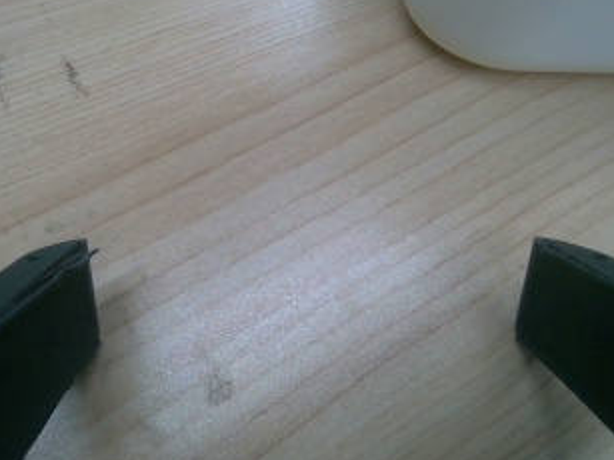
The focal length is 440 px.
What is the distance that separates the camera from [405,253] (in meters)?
0.11

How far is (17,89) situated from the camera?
121mm

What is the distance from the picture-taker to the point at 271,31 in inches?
5.53

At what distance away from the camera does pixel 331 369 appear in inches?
3.82

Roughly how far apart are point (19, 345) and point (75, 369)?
18mm

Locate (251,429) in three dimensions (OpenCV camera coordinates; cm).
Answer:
(-1.2, 4.2, 9.0)

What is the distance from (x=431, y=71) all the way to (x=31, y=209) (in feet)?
0.40

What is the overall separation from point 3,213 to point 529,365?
132 mm

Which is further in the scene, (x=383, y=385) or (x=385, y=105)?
(x=385, y=105)

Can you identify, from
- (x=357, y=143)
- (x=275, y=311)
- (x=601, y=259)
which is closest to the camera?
(x=601, y=259)

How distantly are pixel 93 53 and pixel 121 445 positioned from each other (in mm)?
114

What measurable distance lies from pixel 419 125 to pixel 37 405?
0.375 ft

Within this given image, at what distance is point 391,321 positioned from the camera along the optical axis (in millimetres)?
103

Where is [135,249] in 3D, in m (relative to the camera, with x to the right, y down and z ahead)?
(-0.043, 0.005, 0.104)

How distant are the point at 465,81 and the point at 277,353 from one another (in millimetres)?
100

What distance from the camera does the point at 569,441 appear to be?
0.313ft

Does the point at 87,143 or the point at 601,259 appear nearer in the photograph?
the point at 601,259

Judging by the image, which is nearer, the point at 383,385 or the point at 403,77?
the point at 383,385

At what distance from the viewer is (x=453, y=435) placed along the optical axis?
9.3cm

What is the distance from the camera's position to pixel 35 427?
0.06 meters

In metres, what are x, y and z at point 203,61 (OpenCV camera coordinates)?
(-0.033, -0.053, 0.133)

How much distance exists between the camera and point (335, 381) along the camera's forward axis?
9.6 centimetres

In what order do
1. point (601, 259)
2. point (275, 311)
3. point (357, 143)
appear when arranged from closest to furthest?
point (601, 259) → point (275, 311) → point (357, 143)
